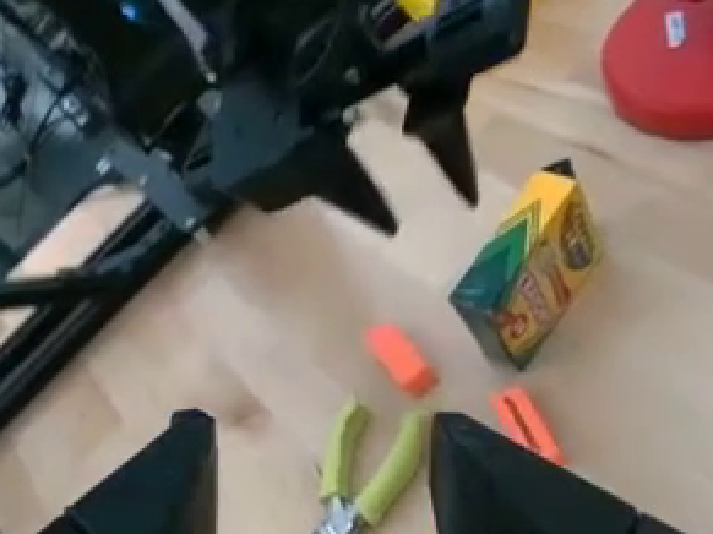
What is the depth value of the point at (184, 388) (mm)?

Roughly 610 millimeters.

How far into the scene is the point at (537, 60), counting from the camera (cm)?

About 64.9 centimeters.

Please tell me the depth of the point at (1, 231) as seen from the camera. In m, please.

It's roughly 2.086 meters from the lens.

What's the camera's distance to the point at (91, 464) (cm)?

It's about 60.6 centimeters away.

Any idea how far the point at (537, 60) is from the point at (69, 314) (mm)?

It's about 451 millimeters.

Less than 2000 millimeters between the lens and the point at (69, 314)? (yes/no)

Yes

